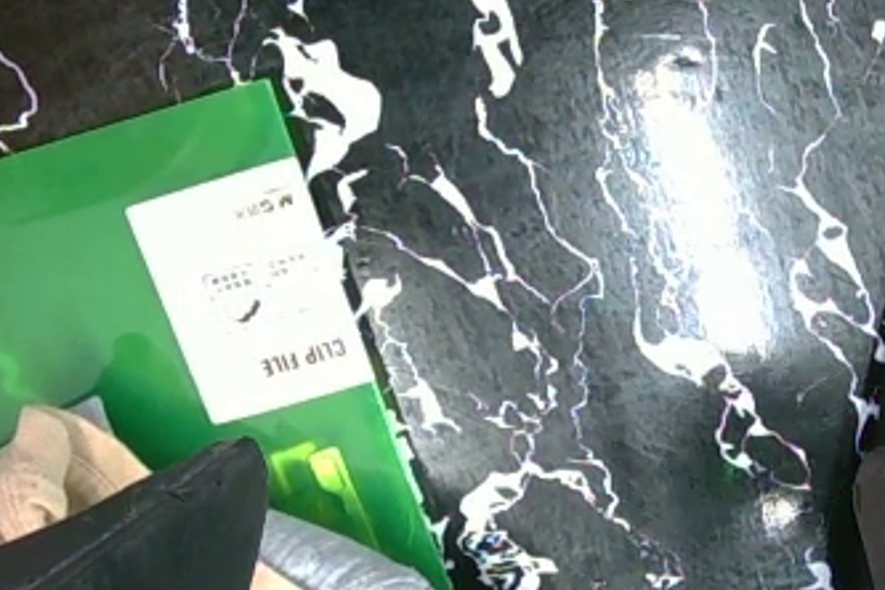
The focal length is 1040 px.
The gripper is, relative to the green packet in this image, on the right.
Direction to move the gripper sideways, away from the white label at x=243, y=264: right.
